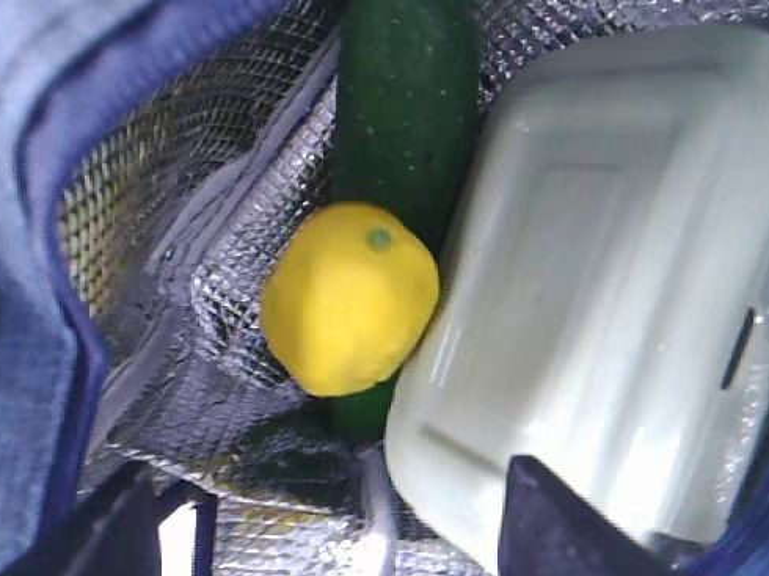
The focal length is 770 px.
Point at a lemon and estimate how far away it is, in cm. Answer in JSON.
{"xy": [347, 300], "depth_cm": 20.4}
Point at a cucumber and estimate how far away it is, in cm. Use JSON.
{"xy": [407, 94], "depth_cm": 20.8}
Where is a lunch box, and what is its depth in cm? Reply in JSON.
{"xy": [611, 300], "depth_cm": 17.1}
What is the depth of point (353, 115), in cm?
21.6
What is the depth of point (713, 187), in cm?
16.0
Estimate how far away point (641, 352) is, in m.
0.17
